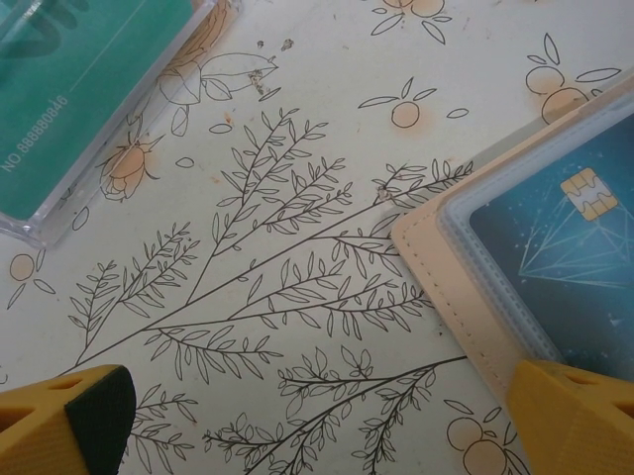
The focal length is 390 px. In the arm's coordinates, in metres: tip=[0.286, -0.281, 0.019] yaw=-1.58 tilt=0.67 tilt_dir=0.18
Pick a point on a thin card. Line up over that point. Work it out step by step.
Thin card: at (558, 233)
Going straight down, the gripper lands at: (328, 375)
Gap right in the image ≈ 0.059 m
Gap up in the image ≈ 0.034 m
Image right, in the arm's axes = (cos(yaw), sin(yaw)) = (cos(-1.58), sin(-1.58)) = (-0.009, -1.000)
Image up, in the arm's axes = (-sin(yaw), cos(yaw)) = (1.000, -0.009)
Move = gap right · image right + gap up · image up = 0.059 · (-0.009, -1.000) + 0.034 · (1.000, -0.009) = (0.033, -0.059) m
Goal = tip + move = (0.286, -0.281) + (0.033, -0.059) = (0.319, -0.340) m
Distance to move = √(0.033² + (-0.059)²) = 0.068 m
Lined up before moving (within 0.02 m)? 0.068 ≥ 0.02, so no
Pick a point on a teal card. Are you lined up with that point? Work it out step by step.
Teal card: at (73, 54)
Going straight down, the gripper lands at: (328, 375)
Gap right in the image ≈ -0.067 m
Gap up in the image ≈ 0.089 m
Image right, in the arm's axes = (cos(yaw), sin(yaw)) = (cos(-1.58), sin(-1.58)) = (-0.009, -1.000)
Image up, in the arm's axes = (-sin(yaw), cos(yaw)) = (1.000, -0.009)
Move = gap right · image right + gap up · image up = -0.067 · (-0.009, -1.000) + 0.089 · (1.000, -0.009) = (0.090, 0.066) m
Goal = tip + move = (0.286, -0.281) + (0.090, 0.066) = (0.376, -0.215) m
Distance to move = √(0.090² + 0.066²) = 0.112 m
Lined up (within 0.02 m)? 0.112 ≥ 0.02, so no
